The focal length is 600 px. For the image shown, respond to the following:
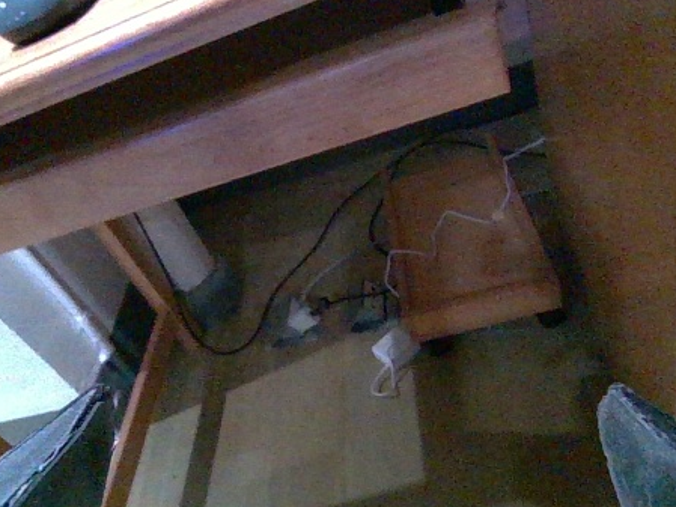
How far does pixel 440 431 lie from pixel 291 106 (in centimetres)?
70.1

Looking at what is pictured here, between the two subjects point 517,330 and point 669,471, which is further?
point 517,330

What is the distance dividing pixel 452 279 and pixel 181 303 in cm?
54.7

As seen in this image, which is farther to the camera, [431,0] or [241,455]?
[241,455]

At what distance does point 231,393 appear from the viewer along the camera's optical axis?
107.2 centimetres

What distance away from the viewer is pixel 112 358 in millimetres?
1061

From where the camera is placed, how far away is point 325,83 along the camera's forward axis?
314 mm

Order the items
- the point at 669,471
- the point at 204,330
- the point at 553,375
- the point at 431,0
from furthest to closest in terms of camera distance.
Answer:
the point at 204,330 > the point at 553,375 > the point at 431,0 > the point at 669,471

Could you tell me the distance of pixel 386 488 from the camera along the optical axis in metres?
0.873

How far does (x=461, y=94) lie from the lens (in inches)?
12.57

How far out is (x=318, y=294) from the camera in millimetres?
1165

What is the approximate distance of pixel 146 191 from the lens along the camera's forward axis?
36.4 cm

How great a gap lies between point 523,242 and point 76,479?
0.927m

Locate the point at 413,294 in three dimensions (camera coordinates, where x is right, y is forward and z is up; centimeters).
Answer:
(11.8, 95.6, -6.5)

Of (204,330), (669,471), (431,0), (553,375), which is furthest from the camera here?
(204,330)

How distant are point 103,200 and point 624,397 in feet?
1.112

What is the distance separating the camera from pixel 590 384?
0.881 meters

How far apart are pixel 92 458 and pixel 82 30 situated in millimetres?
298

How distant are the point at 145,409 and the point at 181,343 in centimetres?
17.9

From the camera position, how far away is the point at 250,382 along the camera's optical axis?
107.2 cm

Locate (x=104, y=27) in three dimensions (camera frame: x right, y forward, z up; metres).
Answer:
(-0.121, 0.307, 0.117)

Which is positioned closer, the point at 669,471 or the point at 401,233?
the point at 669,471

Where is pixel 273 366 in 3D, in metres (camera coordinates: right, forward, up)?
(-0.119, 1.081, -0.206)
